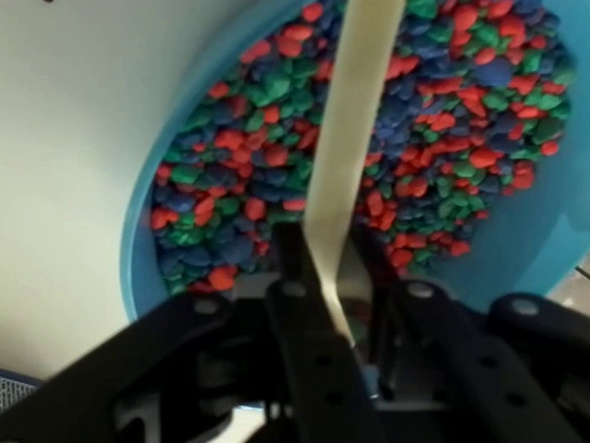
sensor-to-pale spoon at (352, 106) distance:
14.6cm
sensor-to-surface at (338, 267) distance:
16.6cm
sensor-to-surface at (534, 241) distance:
25.0cm
sensor-to-surface at (92, 143) distance:
20.8cm
sensor-to-surface at (186, 182) distance:
17.9cm
